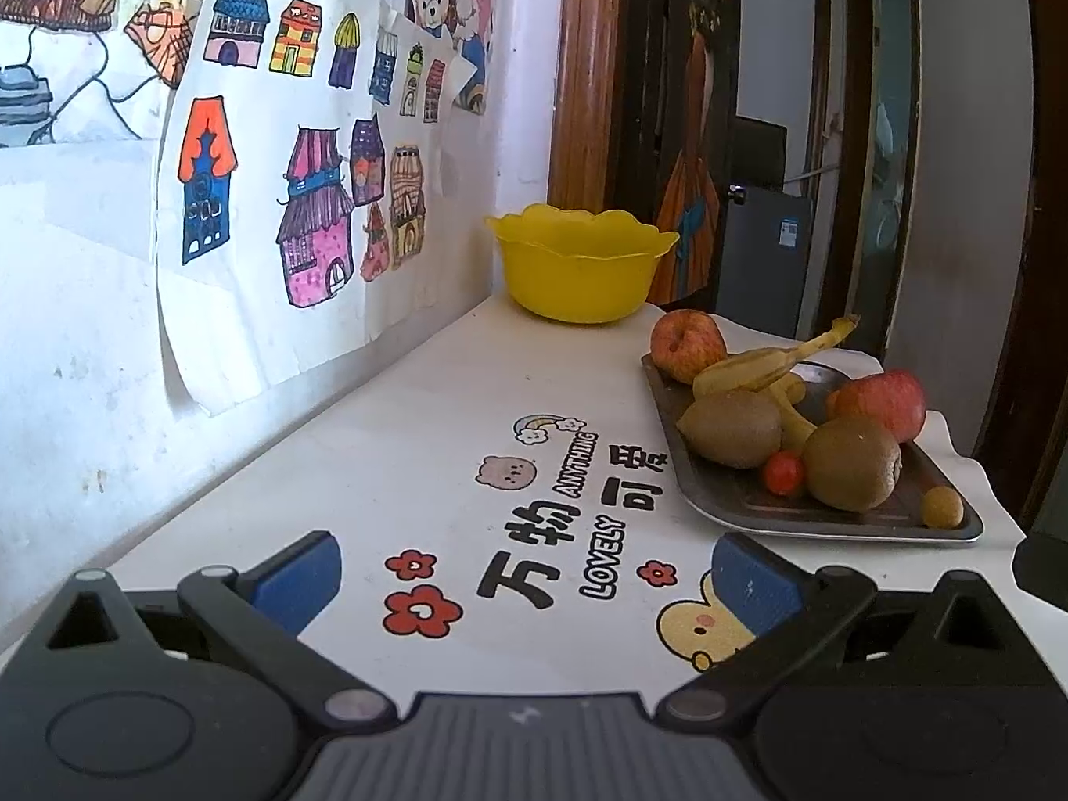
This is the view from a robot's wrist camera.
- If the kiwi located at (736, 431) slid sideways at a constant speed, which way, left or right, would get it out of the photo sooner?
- right
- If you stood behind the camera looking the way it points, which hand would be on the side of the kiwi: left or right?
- right
